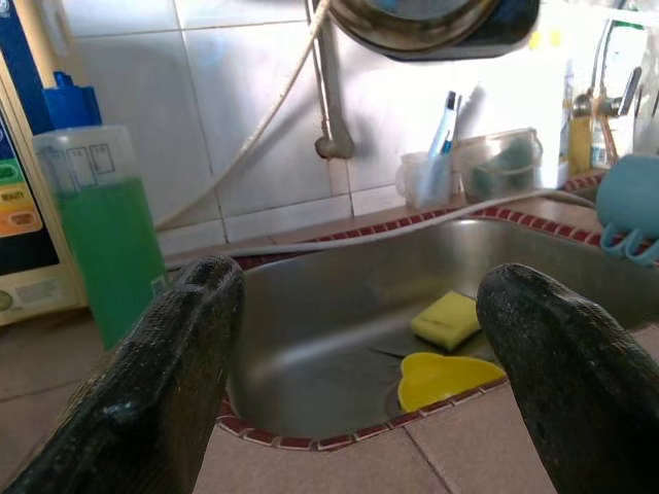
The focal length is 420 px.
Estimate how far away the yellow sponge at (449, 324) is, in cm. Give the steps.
Actual size ≈ 6.7 cm
Edges: (434, 304), (463, 341)
Size in pixels = sqrt((463 - 434)^2 + (341 - 304)^2) = 47 px
Distance from the camera = focal length * actual size / size in pixels = 420 * 6.7 / 47 = 59.9 cm
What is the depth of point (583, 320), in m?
0.070
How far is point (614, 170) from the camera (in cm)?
40.9
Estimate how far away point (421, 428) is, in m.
0.217
